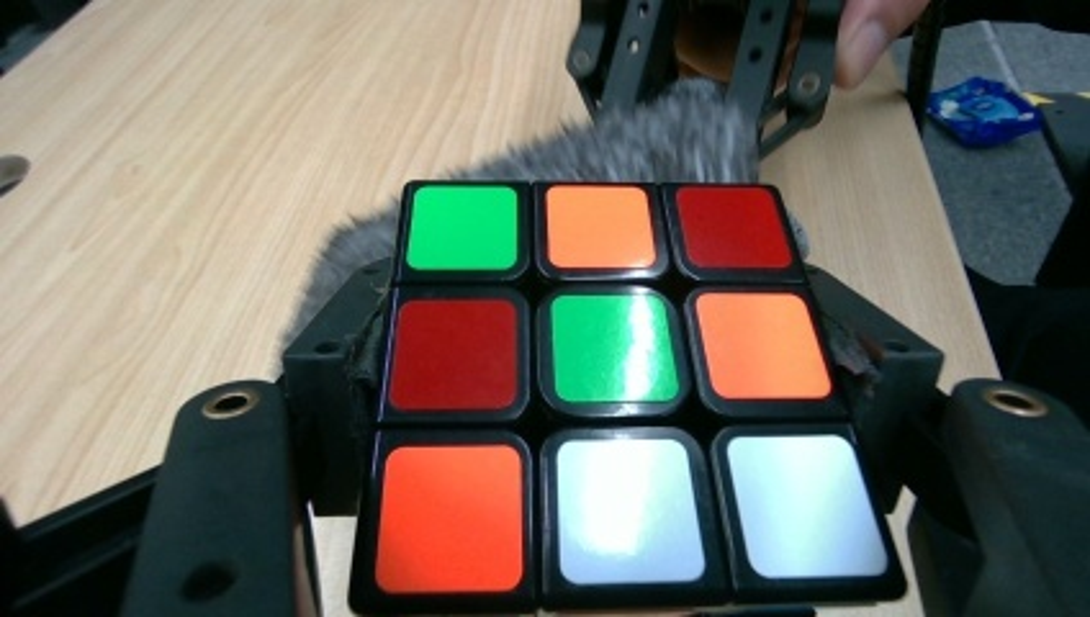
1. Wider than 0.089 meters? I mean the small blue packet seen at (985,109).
Yes
